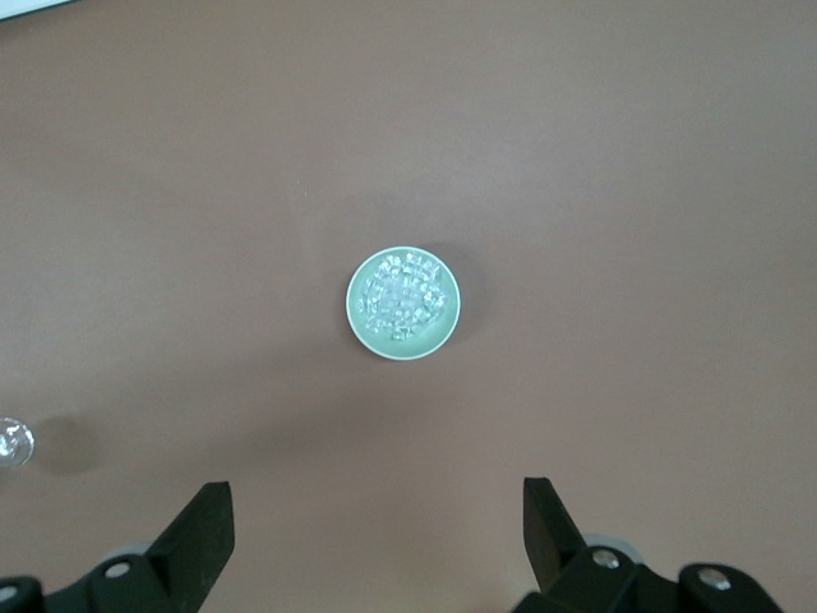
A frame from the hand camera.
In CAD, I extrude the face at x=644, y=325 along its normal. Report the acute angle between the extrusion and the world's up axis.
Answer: 0 deg
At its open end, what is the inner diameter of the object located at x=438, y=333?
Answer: 12.4 centimeters
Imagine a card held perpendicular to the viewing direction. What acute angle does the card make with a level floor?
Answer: 7 deg
